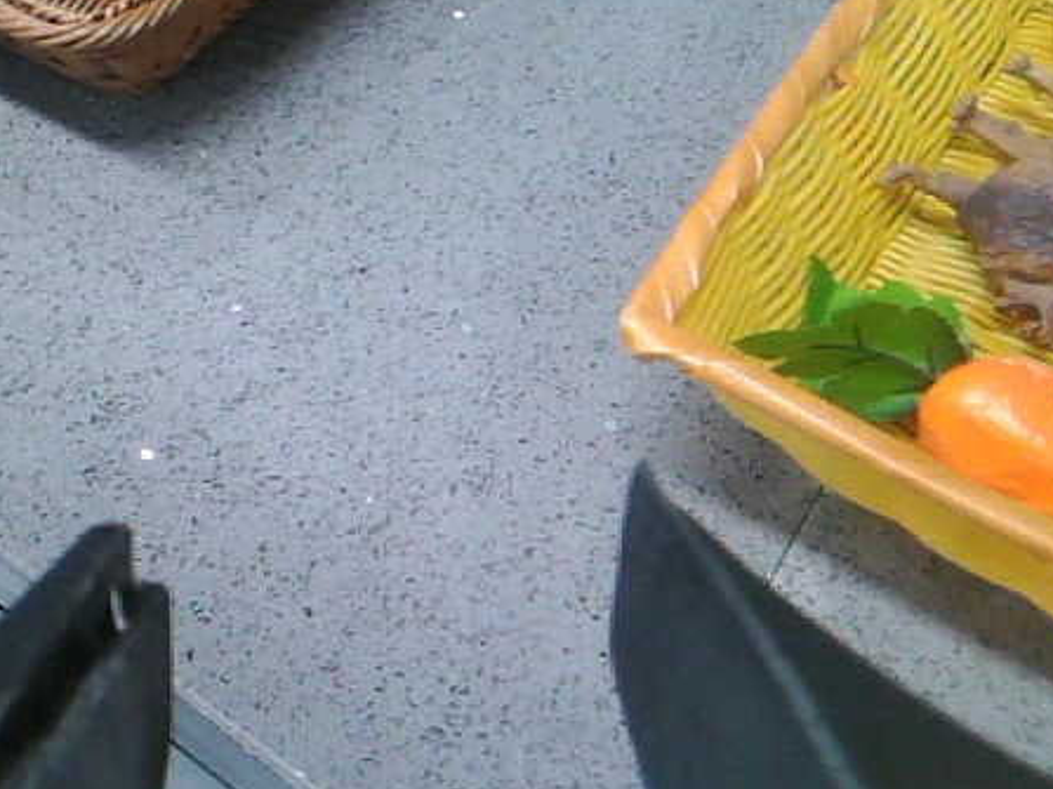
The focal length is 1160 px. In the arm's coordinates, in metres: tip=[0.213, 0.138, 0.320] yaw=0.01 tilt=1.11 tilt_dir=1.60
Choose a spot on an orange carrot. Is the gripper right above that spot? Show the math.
Orange carrot: at (1028, 439)
Where the gripper would land: below the picture
Offset right in the picture ≈ 0.158 m
Offset up in the picture ≈ 0.116 m
Picture right, in the arm's axes = (cos(yaw), sin(yaw)) = (cos(0.01), sin(0.01)) = (1.000, 0.010)
Picture up, in the arm's axes = (-sin(yaw), cos(yaw)) = (-0.010, 1.000)
Move = offset right × picture right + offset up × picture up = 0.158 × (1.000, 0.010) + 0.116 × (-0.010, 1.000) = (0.157, 0.118) m
New position = tip + move = (0.213, 0.138) + (0.157, 0.118) = (0.370, 0.256) m
Distance to move = √(0.157² + 0.118²) = 0.196 m
Lined up (within 0.02 m)? 0.196 ≥ 0.02, so no
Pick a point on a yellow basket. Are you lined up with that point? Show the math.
Yellow basket: at (792, 215)
Where the gripper would land: below the picture
Offset right in the picture ≈ 0.120 m
Offset up in the picture ≈ 0.198 m
Picture right, in the arm's axes = (cos(yaw), sin(yaw)) = (cos(0.01), sin(0.01)) = (1.000, 0.010)
Picture up, in the arm's axes = (-sin(yaw), cos(yaw)) = (-0.010, 1.000)
Move = offset right × picture right + offset up × picture up = 0.120 × (1.000, 0.010) + 0.198 × (-0.010, 1.000) = (0.118, 0.199) m
New position = tip + move = (0.213, 0.138) + (0.118, 0.199) = (0.331, 0.337) m
Distance to move = √(0.118² + 0.199²) = 0.231 m
Lined up (within 0.02 m)? 0.231 ≥ 0.02, so no
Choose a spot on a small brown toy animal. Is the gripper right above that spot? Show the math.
Small brown toy animal: at (1028, 215)
Where the gripper would land: below the picture
Offset right in the picture ≈ 0.192 m
Offset up in the picture ≈ 0.199 m
Picture right, in the arm's axes = (cos(yaw), sin(yaw)) = (cos(0.01), sin(0.01)) = (1.000, 0.010)
Picture up, in the arm's axes = (-sin(yaw), cos(yaw)) = (-0.010, 1.000)
Move = offset right × picture right + offset up × picture up = 0.192 × (1.000, 0.010) + 0.199 × (-0.010, 1.000) = (0.190, 0.201) m
New position = tip + move = (0.213, 0.138) + (0.190, 0.201) = (0.403, 0.339) m
Distance to move = √(0.190² + 0.201²) = 0.277 m
Lined up (within 0.02 m)? 0.277 ≥ 0.02, so no
